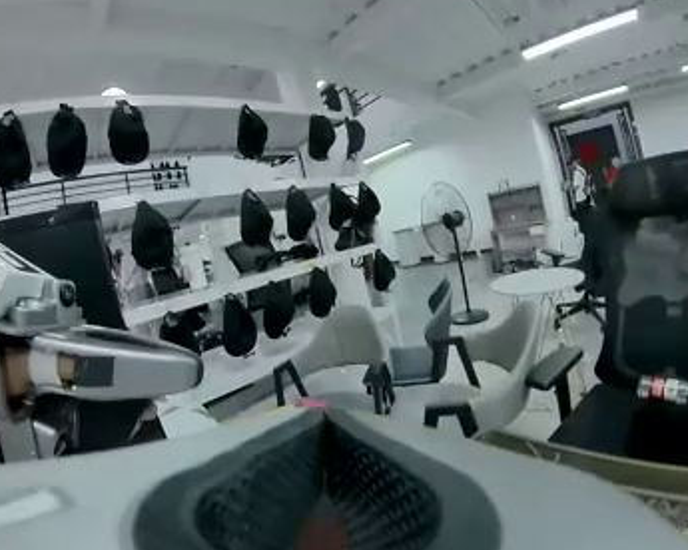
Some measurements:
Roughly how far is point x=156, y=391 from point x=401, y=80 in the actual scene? about 13.1 ft
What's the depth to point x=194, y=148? about 5.4 ft
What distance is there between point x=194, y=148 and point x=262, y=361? about 4.4 ft
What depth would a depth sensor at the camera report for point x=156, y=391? about 0.5 ft
